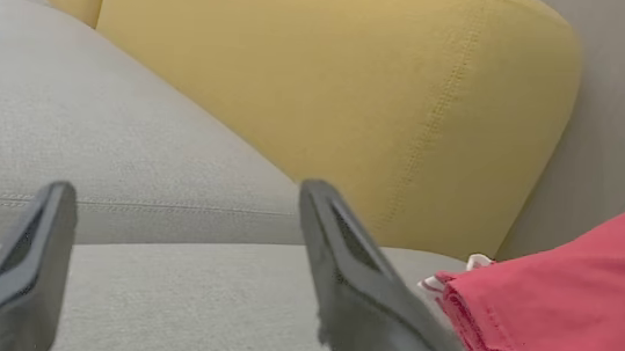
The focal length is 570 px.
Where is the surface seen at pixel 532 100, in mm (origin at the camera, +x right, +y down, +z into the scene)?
(277, -99, 805)

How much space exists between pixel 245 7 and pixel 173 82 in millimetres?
239

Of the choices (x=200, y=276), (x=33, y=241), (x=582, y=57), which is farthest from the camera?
(x=582, y=57)

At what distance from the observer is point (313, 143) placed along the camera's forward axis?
834mm

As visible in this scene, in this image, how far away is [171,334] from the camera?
0.979 feet

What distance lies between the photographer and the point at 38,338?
0.075 m

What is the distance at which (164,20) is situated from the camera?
1198mm

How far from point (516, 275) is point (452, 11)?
0.428 metres

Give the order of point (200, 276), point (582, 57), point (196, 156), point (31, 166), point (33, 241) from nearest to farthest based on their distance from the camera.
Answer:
point (33, 241) < point (200, 276) < point (31, 166) < point (196, 156) < point (582, 57)

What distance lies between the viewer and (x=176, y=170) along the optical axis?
0.615 m

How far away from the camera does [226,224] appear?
62.0 cm

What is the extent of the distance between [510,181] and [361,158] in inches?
8.78

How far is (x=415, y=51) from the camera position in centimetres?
74.7

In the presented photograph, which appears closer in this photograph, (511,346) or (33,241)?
(33,241)

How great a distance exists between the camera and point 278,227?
0.683 meters

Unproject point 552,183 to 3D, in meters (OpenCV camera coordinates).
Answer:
(0.341, 0.010, 0.919)

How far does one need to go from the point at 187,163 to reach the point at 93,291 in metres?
0.341

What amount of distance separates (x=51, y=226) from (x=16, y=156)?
47.0cm

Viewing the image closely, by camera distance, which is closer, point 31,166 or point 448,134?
point 31,166

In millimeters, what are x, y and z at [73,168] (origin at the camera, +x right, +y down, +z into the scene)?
(-231, -6, 519)

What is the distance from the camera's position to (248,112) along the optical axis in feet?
3.092

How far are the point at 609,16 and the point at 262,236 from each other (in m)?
0.597
